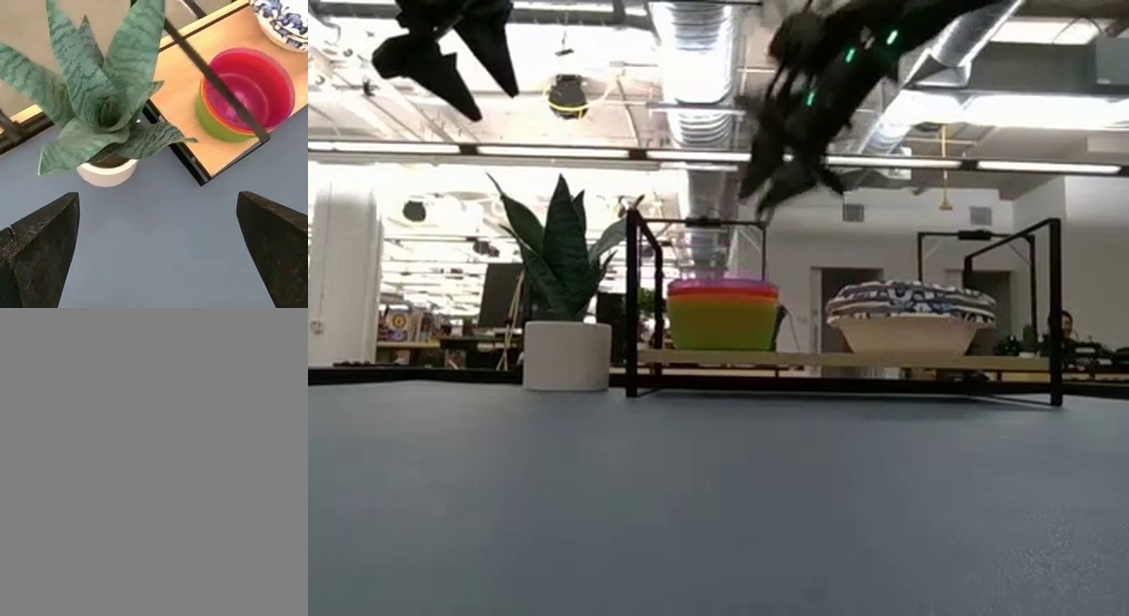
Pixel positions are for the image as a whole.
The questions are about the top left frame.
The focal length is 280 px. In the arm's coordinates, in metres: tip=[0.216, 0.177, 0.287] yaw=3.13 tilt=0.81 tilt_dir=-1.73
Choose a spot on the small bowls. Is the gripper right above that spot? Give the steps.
Small bowls: pixel (243, 89)
Spot straight below the gripper: (110, 266)
Gap right in the picture ≈ 0.176 m
Gap up in the picture ≈ 0.231 m
Picture right, in the arm's axes = (cos(yaw), sin(yaw)) = (cos(3.13), sin(3.13)) = (-1.000, 0.012)
Picture up, in the arm's axes = (-sin(yaw), cos(yaw)) = (-0.012, -1.000)
Move = gap right × picture right + gap up × picture up = 0.176 × (-1.000, 0.012) + 0.231 × (-0.012, -1.000) = (-0.179, -0.229) m
Goal = tip + move = (0.216, 0.177) + (-0.179, -0.229) = (0.037, -0.052) m
Distance to move = √((-0.179)² + (-0.229)²) = 0.291 m
Lined up (within 0.02 m)? 0.291 ≥ 0.02, so no
